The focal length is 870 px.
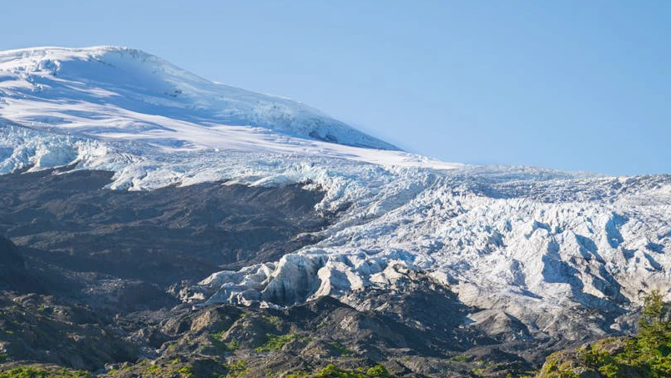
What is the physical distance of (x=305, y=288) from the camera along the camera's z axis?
6675 cm

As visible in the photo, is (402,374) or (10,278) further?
(10,278)

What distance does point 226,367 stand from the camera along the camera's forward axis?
39.9 m

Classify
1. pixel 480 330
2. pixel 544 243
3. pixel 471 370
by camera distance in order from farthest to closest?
pixel 544 243 → pixel 480 330 → pixel 471 370

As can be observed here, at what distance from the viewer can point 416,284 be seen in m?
67.0

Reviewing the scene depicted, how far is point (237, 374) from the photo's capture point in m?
38.0

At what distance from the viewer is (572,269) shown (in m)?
68.2

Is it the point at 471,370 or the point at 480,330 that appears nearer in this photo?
the point at 471,370

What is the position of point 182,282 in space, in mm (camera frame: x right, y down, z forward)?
(-12580, 7704, 73167)

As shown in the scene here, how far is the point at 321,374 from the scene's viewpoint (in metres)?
26.6

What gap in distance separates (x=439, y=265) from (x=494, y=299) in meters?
7.14

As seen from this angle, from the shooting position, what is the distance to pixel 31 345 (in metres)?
43.1

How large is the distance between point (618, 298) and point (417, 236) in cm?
1984

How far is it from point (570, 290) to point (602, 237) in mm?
7269

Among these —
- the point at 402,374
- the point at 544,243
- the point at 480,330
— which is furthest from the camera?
the point at 544,243

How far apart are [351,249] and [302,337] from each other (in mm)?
24158

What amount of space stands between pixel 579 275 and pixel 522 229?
26.7ft

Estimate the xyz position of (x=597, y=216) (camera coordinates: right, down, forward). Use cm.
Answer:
(2220, 235, 7295)

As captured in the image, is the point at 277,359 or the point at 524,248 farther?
the point at 524,248

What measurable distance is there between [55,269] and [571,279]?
41.3 m

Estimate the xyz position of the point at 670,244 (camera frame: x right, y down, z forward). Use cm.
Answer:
(2648, 437, 6765)

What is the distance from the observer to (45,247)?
7957 cm

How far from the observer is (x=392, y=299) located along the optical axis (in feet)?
208
